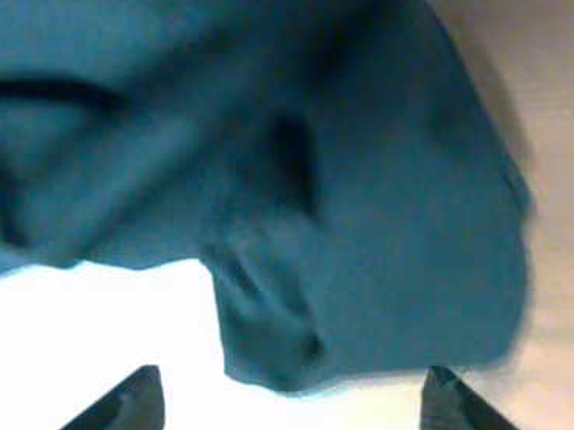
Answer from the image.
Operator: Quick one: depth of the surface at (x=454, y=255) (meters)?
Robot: Around 0.172 m
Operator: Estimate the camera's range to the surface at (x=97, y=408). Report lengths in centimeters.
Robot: Around 7.3 cm
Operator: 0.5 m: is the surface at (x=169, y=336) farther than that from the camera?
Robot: No
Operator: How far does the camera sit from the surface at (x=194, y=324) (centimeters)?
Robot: Around 20.8 cm
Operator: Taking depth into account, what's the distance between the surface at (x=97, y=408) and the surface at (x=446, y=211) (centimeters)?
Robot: Around 12.7 cm
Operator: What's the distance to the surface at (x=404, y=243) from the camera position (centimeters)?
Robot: Around 16.7 cm
